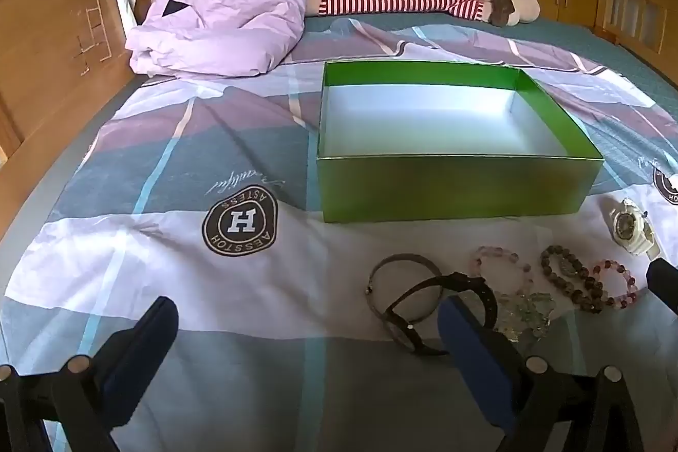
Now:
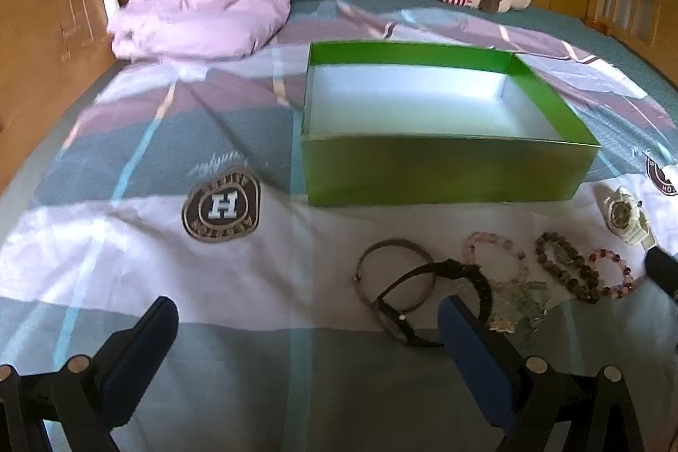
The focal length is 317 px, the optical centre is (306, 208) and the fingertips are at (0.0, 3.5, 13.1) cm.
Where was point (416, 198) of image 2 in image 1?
[427, 214]
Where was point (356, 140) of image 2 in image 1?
[369, 159]
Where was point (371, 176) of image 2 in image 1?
[382, 194]
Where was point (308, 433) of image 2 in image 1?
[319, 436]
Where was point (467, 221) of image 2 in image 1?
[474, 235]
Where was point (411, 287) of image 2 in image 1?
[419, 299]
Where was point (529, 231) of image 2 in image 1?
[535, 244]
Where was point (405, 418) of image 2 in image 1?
[411, 422]
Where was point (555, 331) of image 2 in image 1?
[558, 340]
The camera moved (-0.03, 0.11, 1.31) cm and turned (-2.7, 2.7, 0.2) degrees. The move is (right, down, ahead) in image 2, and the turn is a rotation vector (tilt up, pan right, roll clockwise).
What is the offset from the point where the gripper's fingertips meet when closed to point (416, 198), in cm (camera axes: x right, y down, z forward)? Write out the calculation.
Same point in image 1: (427, 214)
Lens distortion: small
With the camera's turn undone = (427, 214) rotated by (2.7, -2.7, -0.2) degrees = (410, 199)
Disparity in x = 410 - 416 = -6 px, too small to triangulate
Depth ~ 25.2 cm
Right of the camera ~ 9.1 cm
Down from the camera ~ -0.9 cm
Offset = (right, down, depth) - fingertips = (9.1, -0.9, 25.2) - (0.0, 3.5, 13.1) = (9.1, -4.4, 12.1) cm
Between the fingers? no
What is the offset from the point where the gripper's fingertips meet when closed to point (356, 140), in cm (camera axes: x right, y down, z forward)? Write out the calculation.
Same point in image 1: (369, 159)
Lens distortion: small
With the camera's turn undone = (369, 159) rotated by (2.7, -2.7, -0.2) degrees = (354, 144)
Disparity in y = 144 - 140 = 4 px, too small to triangulate
Depth ~ 21.1 cm
Right of the camera = (x - centre x) * depth / focal length = (356 - 306) * 21.1 / 317 = 3.3 cm
Down from the camera = (y - centre y) * depth / focal length = (140 - 208) * 21.1 / 317 = -4.5 cm
Offset = (right, down, depth) - fingertips = (3.3, -4.5, 21.1) - (0.0, 3.5, 13.1) = (3.3, -8.0, 8.0) cm
Between the fingers? no
